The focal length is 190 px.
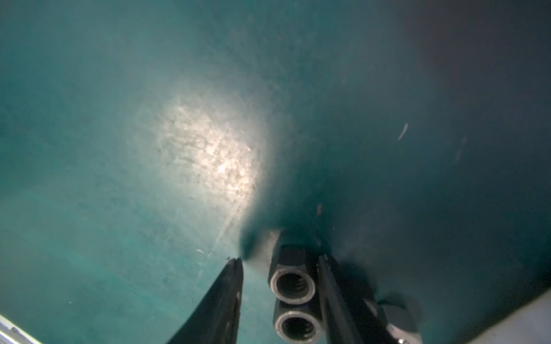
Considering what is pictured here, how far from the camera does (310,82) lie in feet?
0.23

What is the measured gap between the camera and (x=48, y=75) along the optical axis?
0.08m

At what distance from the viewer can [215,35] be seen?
0.07 m

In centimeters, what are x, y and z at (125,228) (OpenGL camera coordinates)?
(-8.0, -3.0, -10.4)

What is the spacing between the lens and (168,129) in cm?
8.3

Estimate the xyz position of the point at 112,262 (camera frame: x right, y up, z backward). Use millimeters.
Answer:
(-95, -52, -113)

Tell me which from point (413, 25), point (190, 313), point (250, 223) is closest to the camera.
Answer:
point (413, 25)

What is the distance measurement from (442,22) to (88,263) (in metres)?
0.20

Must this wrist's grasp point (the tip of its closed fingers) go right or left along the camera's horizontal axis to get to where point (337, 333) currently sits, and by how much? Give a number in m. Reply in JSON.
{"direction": "right", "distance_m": 0.023}

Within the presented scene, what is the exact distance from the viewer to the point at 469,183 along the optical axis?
0.07m

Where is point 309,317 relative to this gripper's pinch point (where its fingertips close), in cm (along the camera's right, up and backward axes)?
(1.5, -1.3, 0.7)

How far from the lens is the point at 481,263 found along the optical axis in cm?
8.4

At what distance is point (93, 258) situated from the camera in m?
0.11

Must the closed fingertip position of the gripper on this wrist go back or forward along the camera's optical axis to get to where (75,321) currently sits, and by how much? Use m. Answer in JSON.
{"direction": "forward", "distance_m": 0.041}

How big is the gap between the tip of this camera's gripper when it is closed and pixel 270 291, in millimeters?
15

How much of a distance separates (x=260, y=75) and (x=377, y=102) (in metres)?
0.04

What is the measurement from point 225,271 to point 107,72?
0.09 metres

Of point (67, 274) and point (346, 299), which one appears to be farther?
point (67, 274)

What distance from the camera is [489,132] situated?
0.224 feet

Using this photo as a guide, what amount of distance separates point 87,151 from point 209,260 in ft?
0.25

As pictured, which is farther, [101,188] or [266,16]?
[101,188]

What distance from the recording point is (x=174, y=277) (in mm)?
110

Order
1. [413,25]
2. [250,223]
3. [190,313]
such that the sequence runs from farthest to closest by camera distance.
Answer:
[190,313] > [250,223] > [413,25]

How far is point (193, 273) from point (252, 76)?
10.0 cm

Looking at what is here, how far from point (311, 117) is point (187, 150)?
5.5 centimetres

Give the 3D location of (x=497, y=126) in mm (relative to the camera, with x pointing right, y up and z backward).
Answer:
(78, 14, -67)
